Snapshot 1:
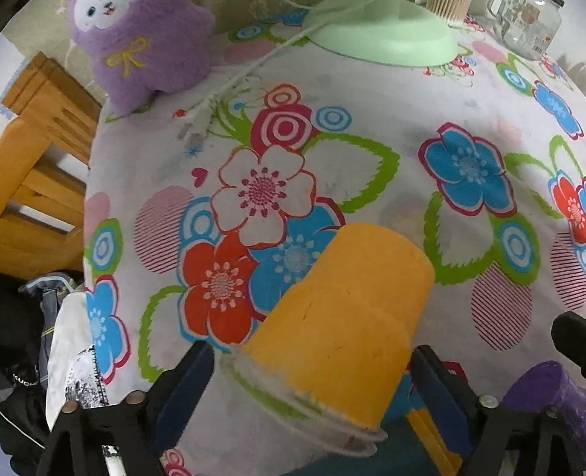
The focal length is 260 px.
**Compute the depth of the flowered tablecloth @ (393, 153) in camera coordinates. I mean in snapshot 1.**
Approx. 16.7 centimetres.

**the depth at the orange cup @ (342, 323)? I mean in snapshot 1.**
Approx. 8.5 centimetres.

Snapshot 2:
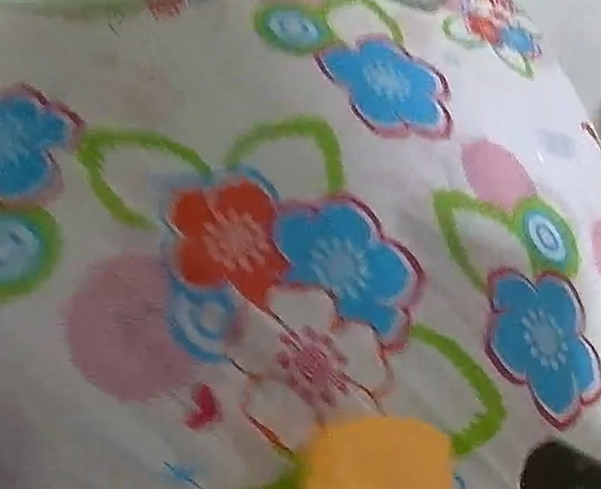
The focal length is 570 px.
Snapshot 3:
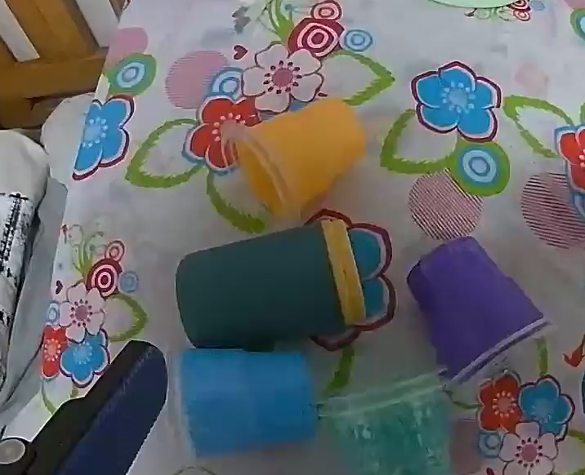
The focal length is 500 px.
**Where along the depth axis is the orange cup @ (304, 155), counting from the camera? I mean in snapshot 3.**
Approx. 32.4 centimetres.

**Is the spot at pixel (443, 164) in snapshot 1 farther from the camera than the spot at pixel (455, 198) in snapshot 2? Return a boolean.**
False

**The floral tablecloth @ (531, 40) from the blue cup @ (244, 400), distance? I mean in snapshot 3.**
Approx. 40.4 centimetres.

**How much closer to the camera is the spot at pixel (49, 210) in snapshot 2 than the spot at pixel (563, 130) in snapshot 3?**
12.6 centimetres.

